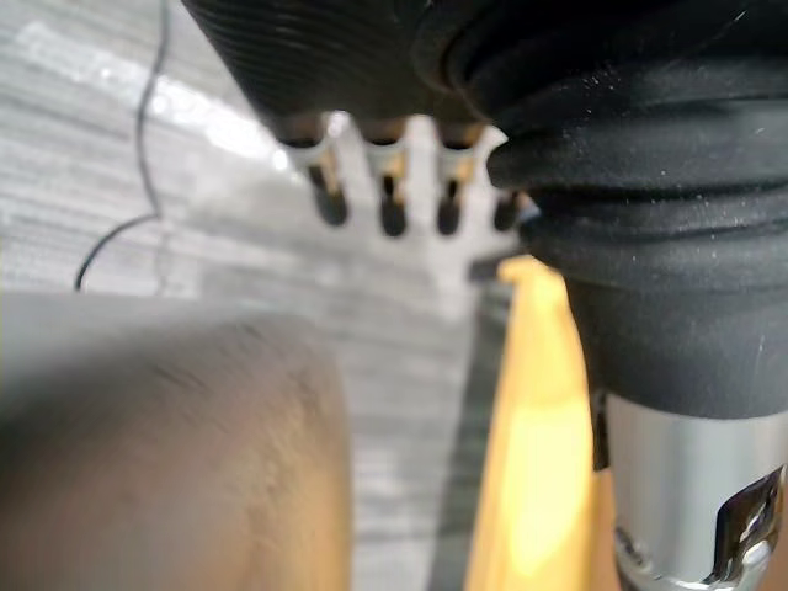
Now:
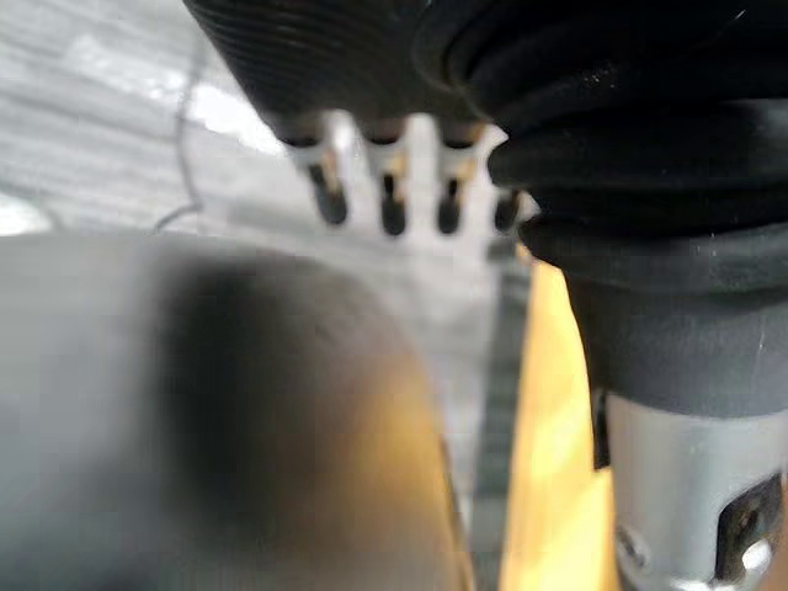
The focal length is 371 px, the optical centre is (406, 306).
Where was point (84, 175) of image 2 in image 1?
[26, 171]
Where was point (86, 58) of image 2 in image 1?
[37, 45]
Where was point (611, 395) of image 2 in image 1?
on the gripper
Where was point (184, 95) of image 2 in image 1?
[145, 88]
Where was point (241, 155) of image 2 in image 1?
[205, 156]
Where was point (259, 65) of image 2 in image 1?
on the gripper
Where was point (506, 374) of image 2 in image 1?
[484, 398]
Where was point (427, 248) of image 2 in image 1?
[406, 262]
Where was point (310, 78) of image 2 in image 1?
on the gripper
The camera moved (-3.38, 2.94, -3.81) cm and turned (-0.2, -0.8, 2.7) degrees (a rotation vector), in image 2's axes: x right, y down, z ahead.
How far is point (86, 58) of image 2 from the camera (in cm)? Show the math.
In image 1: (37, 45)
Lens distortion: too large to triangulate
Depth ≈ 47.4 cm
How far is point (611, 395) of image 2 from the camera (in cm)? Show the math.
In image 1: it moves with the camera, so can't triangulate
Depth ≈ 6.5 cm
